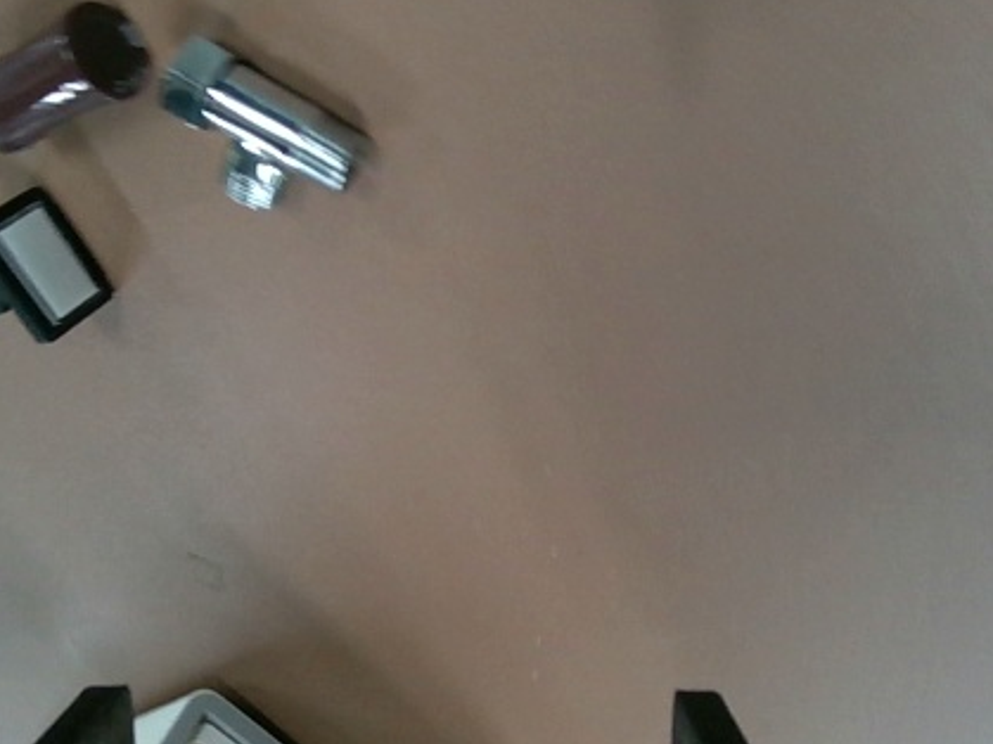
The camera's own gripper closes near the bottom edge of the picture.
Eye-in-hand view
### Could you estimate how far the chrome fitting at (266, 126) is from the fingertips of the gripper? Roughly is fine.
Roughly 175 millimeters.

